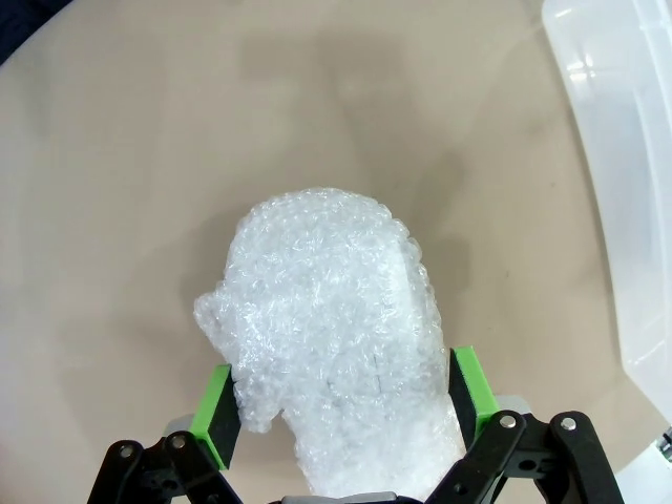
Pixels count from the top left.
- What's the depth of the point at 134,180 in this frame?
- about 16.6 cm
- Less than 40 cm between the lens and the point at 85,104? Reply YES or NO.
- YES
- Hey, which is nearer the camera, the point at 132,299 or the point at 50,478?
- the point at 132,299
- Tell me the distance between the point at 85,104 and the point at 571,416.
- about 23.7 cm
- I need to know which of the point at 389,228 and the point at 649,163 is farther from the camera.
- the point at 649,163
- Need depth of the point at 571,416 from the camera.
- about 8.7 cm
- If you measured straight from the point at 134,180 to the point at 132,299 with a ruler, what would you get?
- about 6.3 cm
